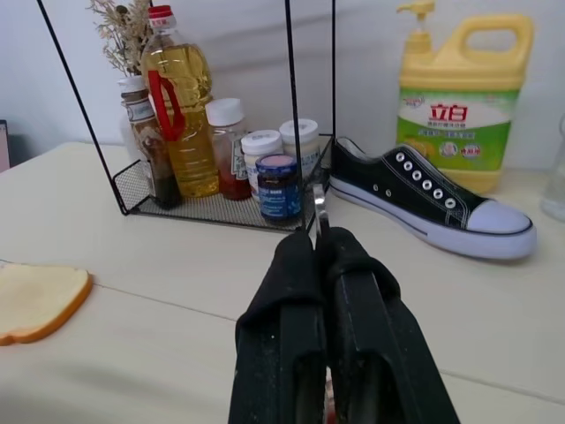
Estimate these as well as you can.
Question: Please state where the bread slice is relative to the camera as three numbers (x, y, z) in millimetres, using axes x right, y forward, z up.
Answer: (-263, 379, -92)

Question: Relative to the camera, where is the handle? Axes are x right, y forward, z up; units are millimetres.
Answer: (-151, 488, 113)

